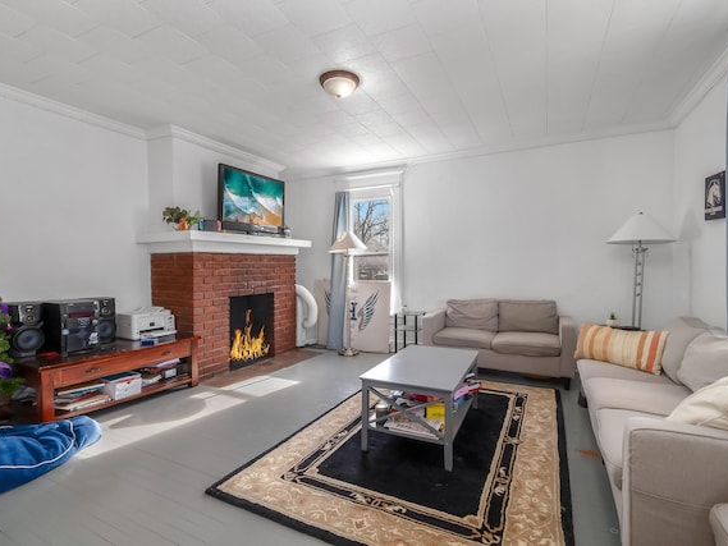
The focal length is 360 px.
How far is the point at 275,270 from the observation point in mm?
4739

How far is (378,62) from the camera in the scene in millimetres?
2417

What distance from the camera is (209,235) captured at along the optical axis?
3637 mm

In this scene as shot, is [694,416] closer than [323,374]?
Yes

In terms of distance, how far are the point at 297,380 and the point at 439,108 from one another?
2.94 m

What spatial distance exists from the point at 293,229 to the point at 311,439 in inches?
148

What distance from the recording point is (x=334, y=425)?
2622 mm

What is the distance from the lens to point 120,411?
9.69 feet

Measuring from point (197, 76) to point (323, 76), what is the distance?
918mm

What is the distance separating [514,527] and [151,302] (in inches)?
152

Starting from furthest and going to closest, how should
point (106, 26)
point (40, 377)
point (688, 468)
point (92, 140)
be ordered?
point (92, 140), point (40, 377), point (106, 26), point (688, 468)

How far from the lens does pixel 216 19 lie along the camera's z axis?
203cm

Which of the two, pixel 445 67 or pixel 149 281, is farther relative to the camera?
pixel 149 281

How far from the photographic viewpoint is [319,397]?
322cm

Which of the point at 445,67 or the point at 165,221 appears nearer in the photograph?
the point at 445,67

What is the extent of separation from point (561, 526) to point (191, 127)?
4.24 metres

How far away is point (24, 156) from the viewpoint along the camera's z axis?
3011 mm

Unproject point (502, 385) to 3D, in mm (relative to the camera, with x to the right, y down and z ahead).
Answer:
(1324, 1076, 3390)

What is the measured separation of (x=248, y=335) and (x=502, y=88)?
370 cm

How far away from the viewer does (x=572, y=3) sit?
1.85 m

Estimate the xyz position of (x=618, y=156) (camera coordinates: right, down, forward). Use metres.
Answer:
(2.68, -1.22, 3.69)

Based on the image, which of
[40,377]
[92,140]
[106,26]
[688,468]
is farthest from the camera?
[92,140]

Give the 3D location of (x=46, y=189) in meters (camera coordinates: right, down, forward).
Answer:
(-2.67, -0.70, 3.14)
